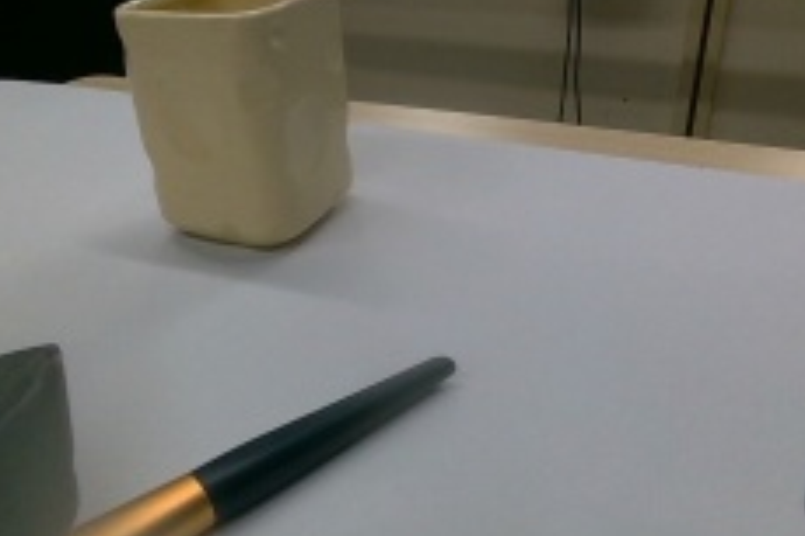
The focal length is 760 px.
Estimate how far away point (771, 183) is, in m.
0.39
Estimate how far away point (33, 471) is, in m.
0.08
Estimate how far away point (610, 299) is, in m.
0.31
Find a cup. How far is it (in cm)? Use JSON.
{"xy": [236, 103], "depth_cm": 32.0}
